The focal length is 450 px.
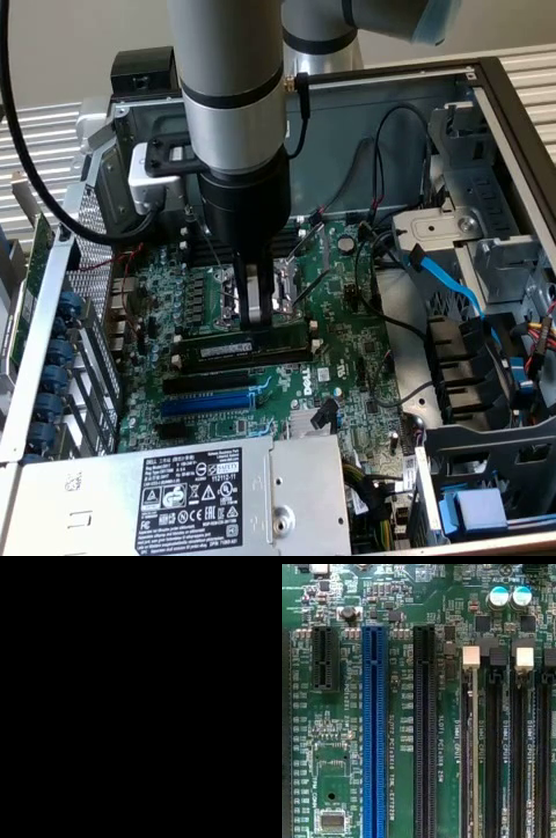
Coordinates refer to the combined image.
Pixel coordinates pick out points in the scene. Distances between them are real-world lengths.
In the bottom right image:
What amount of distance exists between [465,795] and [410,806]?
2.4 centimetres

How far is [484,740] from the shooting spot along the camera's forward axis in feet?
0.606

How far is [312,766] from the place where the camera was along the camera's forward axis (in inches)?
7.45

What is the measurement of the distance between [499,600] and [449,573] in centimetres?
2.6

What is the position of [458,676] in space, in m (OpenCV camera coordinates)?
(0.016, -0.010, 0.187)

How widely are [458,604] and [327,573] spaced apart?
56 mm

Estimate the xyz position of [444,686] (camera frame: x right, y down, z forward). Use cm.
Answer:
(1.1, -0.6, 18.8)

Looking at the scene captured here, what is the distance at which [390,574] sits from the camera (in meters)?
0.192

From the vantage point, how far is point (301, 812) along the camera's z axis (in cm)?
18.9

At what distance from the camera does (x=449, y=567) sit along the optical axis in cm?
19.0

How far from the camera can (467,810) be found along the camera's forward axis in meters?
0.184

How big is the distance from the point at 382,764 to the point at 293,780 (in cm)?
4.0

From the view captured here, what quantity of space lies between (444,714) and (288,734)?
0.066m

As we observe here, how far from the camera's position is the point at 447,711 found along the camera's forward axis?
187 millimetres

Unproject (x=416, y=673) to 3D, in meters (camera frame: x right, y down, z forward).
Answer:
(-0.001, -0.011, 0.181)

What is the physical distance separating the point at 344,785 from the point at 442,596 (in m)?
0.089

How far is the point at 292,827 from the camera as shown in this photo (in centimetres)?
18.8

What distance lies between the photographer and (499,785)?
183mm
